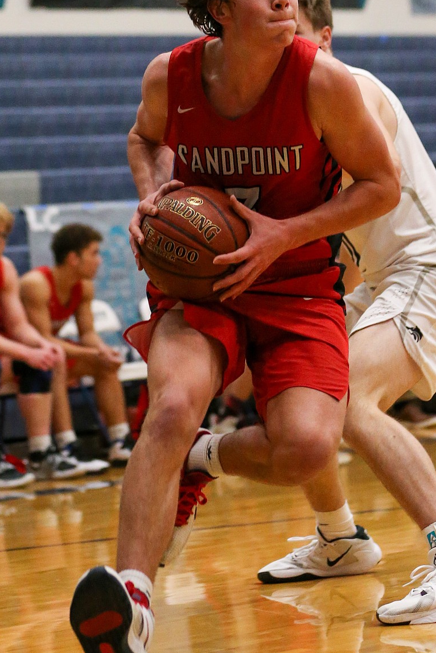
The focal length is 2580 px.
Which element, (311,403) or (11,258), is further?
(11,258)

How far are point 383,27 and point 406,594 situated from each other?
19.3 metres

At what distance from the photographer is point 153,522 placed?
5208mm

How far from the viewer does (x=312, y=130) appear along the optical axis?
5.94 meters

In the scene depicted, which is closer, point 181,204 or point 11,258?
point 181,204

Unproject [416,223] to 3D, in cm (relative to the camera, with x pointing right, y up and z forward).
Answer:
(55, 28, 711)

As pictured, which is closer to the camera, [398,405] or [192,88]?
[192,88]

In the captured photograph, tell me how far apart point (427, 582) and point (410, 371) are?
33.3 inches

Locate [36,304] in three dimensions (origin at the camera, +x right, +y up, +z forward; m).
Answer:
(-1.00, 0.12, 14.20)

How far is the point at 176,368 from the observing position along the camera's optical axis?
18.2ft

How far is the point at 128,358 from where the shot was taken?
15695 mm

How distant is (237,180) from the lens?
609 centimetres

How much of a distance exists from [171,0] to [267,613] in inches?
680

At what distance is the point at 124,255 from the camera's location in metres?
16.0

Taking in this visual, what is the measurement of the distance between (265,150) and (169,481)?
998 mm

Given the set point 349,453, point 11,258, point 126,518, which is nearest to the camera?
point 126,518

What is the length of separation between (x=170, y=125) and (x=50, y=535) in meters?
3.81

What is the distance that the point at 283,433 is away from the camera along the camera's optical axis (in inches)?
229

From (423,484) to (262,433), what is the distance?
508 mm

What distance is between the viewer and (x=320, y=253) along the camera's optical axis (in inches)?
249

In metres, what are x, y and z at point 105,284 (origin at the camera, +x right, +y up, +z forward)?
(-0.69, 0.26, 15.80)

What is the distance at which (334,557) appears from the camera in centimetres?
728

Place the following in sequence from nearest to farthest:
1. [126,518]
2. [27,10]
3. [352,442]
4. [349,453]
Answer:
1. [126,518]
2. [352,442]
3. [349,453]
4. [27,10]
